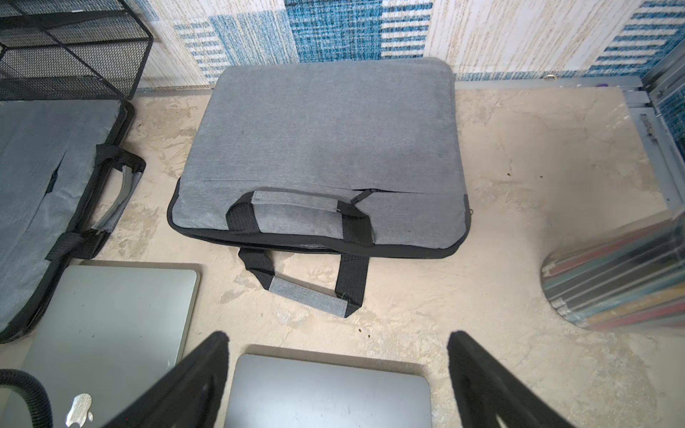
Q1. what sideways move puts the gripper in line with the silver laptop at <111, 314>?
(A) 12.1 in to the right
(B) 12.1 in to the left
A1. B

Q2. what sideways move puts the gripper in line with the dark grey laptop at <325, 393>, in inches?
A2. 0.6 in to the left.

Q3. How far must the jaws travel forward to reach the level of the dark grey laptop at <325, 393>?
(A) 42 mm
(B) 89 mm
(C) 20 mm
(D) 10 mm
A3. B

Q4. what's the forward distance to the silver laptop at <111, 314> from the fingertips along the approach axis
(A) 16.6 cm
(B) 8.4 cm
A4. A

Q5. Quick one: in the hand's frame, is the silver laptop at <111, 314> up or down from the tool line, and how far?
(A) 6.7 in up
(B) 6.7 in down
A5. B

